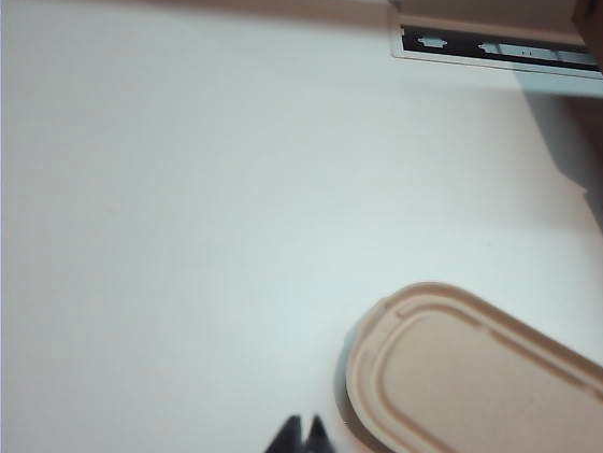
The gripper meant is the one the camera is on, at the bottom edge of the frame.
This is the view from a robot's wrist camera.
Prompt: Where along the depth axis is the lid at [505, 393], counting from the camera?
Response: 29.5cm

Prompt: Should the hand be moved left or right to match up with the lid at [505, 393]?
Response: right

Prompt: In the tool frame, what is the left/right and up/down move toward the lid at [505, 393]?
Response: 10.0cm right and 14.5cm down

